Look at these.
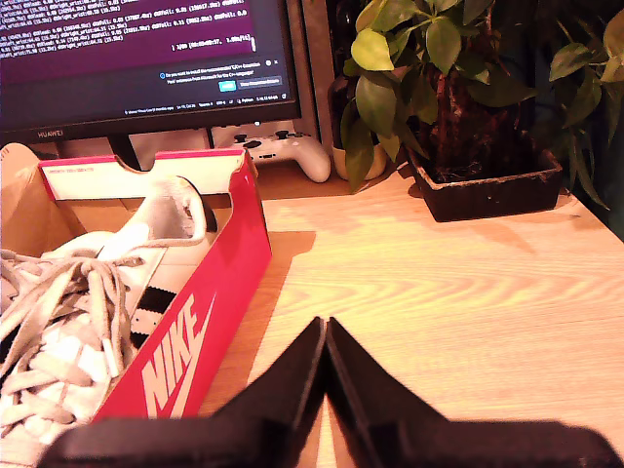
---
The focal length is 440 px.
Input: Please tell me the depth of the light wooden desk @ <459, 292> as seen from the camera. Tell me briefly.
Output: About 0.340 m from the camera.
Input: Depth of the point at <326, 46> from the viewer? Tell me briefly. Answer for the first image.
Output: Approximately 0.523 m.
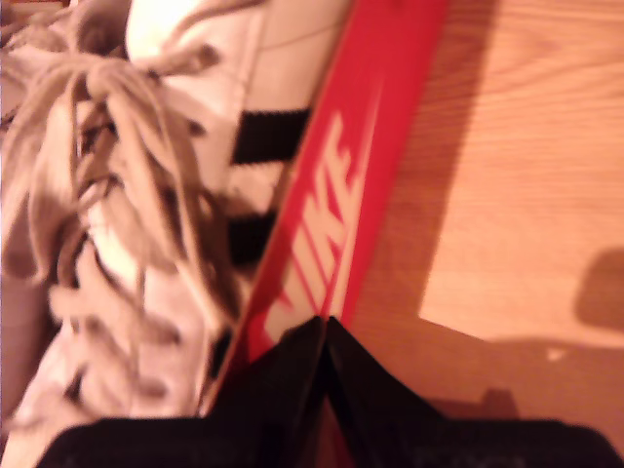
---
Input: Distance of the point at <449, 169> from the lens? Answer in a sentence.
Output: The camera is 0.184 m from the point at <449, 169>.
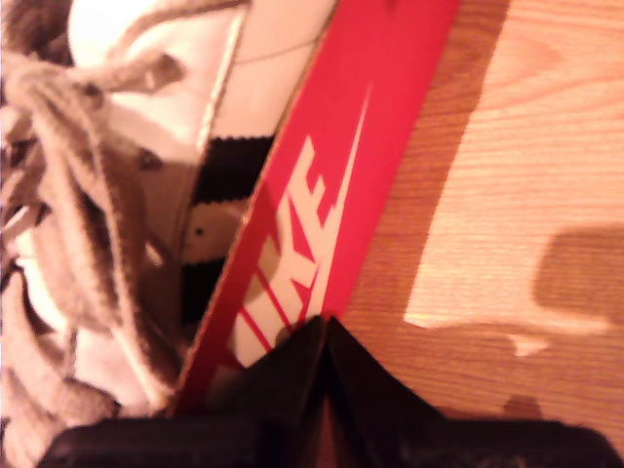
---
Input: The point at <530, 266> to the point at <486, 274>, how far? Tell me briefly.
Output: Around 0.014 m.
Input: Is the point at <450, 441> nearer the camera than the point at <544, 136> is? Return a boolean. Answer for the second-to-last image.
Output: True
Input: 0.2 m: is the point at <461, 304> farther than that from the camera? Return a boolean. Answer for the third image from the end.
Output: True
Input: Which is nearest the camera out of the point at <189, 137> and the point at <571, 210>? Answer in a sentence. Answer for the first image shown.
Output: I'd say the point at <571, 210>.
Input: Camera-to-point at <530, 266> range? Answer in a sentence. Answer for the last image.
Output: The camera is 0.148 m from the point at <530, 266>.
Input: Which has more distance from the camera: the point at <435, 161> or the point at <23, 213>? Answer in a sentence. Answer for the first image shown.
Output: The farther one is the point at <435, 161>.
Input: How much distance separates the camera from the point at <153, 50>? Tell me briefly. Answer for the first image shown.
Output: Estimated at 0.426 m.
